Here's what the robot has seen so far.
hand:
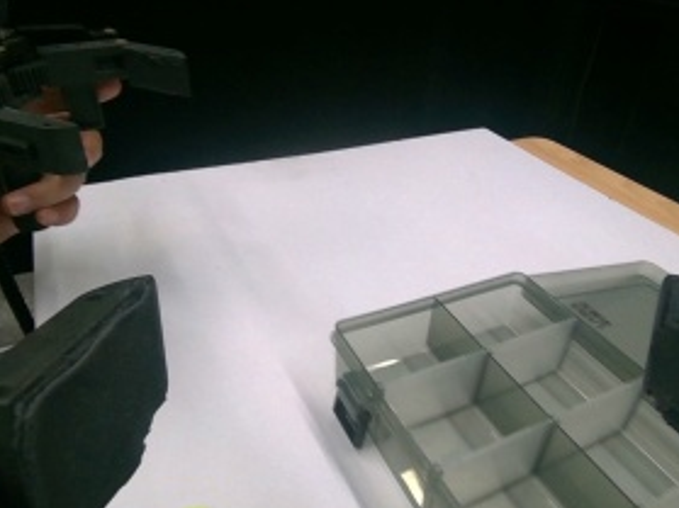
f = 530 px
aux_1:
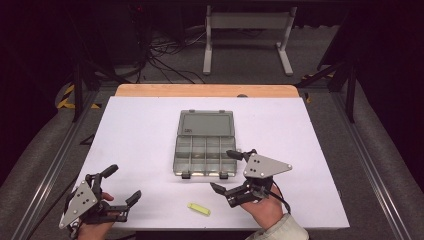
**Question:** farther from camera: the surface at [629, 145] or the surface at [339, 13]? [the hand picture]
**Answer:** the surface at [629, 145]

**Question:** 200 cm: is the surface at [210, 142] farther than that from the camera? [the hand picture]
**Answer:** no

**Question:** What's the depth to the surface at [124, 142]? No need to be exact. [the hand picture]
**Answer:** 105 cm

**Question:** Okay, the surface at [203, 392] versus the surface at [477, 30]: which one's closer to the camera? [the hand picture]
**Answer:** the surface at [203, 392]

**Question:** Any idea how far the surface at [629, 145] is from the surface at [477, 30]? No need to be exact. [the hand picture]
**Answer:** 63 cm

